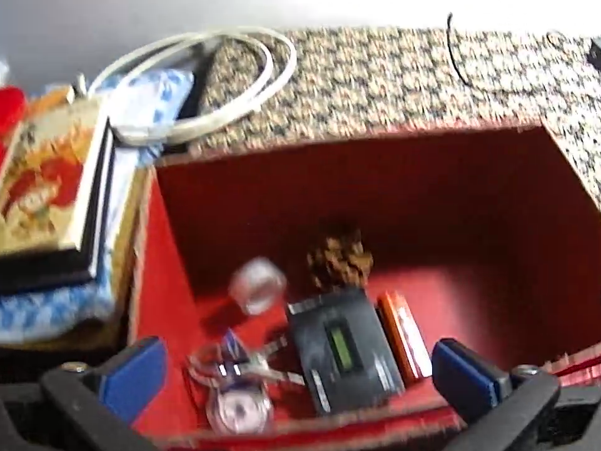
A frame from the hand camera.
Would pulling the red-lined cardboard box @ column 444, row 190 to the left bring it closer to the centre of the photo? -> yes
For a person standing where the camera is and facing the same way, which hand, left or right, is farther from the red-lined cardboard box @ column 444, row 190? -> left
